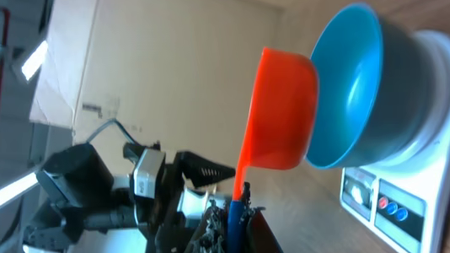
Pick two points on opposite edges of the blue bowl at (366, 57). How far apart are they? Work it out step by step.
True size ~ 13.4 cm
Opposite edges: (365, 163), (373, 11)
Size in the image = sqrt((373 - 365)**2 + (163 - 11)**2) = 152 px
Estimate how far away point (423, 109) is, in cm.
23.3
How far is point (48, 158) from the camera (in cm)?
33.3
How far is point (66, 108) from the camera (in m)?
1.012
